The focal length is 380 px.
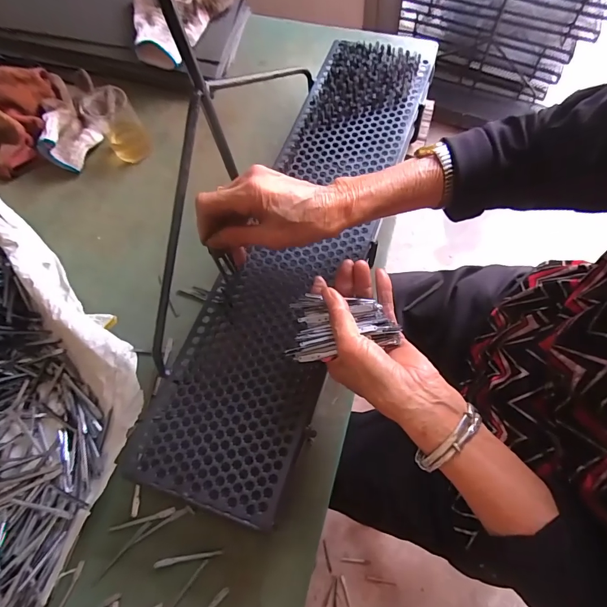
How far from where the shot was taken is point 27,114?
1.979 feet

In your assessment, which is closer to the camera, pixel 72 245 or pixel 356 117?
pixel 356 117

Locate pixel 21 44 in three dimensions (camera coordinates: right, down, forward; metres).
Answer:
(-0.456, -0.421, 0.661)

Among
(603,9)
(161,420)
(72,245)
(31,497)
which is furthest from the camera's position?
(603,9)

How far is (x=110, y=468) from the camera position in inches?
15.71

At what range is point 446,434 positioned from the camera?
0.872 ft

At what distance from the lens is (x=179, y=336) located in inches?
18.53

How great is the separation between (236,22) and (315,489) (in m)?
0.701

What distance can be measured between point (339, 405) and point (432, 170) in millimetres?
264

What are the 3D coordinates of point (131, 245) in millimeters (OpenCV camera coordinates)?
(-232, -79, 532)

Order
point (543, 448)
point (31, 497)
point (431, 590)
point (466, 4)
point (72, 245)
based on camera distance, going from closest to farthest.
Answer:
point (543, 448)
point (31, 497)
point (72, 245)
point (431, 590)
point (466, 4)

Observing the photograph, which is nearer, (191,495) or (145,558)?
(191,495)

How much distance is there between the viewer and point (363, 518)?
18.78 inches

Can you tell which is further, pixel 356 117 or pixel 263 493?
pixel 356 117

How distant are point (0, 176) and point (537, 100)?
1.571 m

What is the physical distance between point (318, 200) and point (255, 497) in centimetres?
26.6

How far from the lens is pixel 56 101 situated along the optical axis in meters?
0.607

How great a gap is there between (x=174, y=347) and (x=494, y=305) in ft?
1.285

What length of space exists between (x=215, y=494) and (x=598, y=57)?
1641 mm

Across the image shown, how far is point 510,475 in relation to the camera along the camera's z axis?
0.258 meters

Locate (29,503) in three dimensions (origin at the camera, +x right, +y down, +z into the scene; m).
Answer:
(-0.275, 0.202, 0.396)

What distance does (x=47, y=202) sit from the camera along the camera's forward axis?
22.41 inches

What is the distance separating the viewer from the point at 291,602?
14.07 inches
